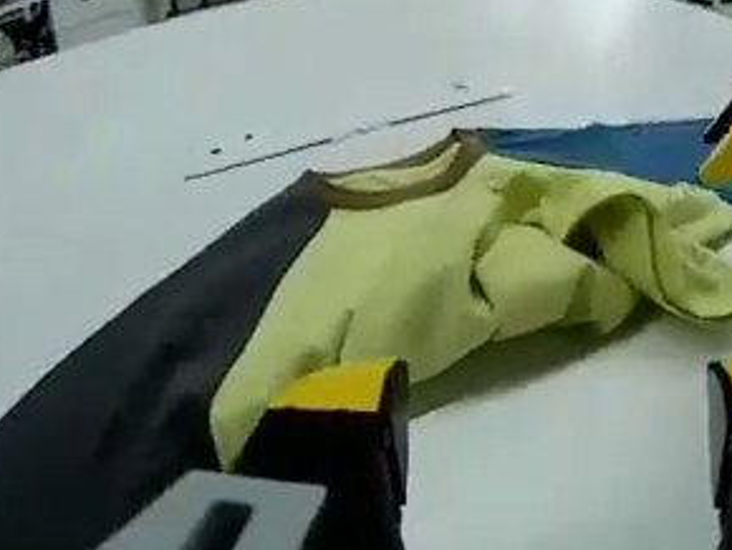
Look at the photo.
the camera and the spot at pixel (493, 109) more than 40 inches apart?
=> no
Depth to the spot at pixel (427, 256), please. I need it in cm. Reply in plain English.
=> The distance from the camera to the spot at pixel (427, 256) is 22.5 centimetres.
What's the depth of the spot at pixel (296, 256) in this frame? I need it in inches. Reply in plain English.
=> The spot at pixel (296, 256) appears at a camera distance of 12.3 inches.
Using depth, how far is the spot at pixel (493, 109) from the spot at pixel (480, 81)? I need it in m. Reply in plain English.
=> The spot at pixel (493, 109) and the spot at pixel (480, 81) sit about 0.065 metres from each other.
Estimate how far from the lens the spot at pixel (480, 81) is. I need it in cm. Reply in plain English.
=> The estimated depth of the spot at pixel (480, 81) from the camera is 47.3 centimetres.
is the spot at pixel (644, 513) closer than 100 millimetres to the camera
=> no
